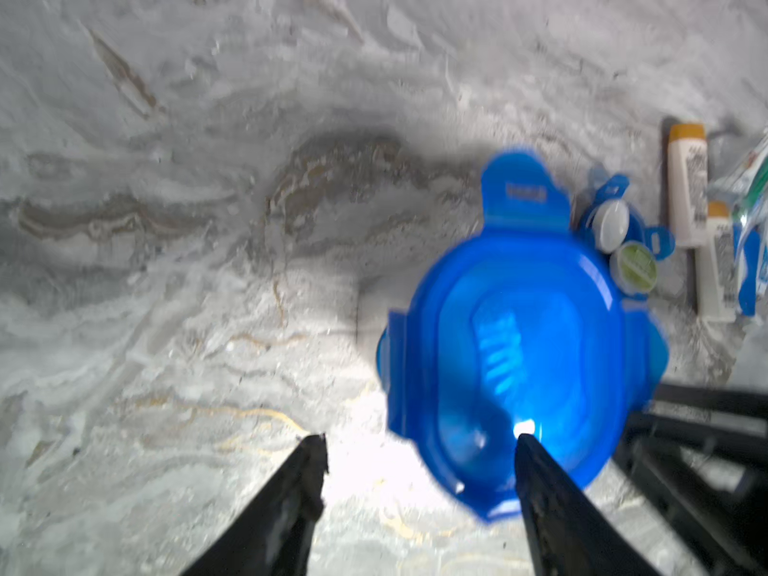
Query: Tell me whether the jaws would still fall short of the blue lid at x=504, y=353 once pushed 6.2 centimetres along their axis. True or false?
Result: False
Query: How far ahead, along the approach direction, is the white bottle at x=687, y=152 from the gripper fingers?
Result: Approx. 28.4 centimetres
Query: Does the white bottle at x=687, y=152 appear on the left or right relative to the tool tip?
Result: Right
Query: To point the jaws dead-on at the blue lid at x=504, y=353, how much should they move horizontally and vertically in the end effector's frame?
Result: Right by 3.1 centimetres, up by 1.1 centimetres
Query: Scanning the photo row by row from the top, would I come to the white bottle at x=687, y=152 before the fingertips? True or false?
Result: True
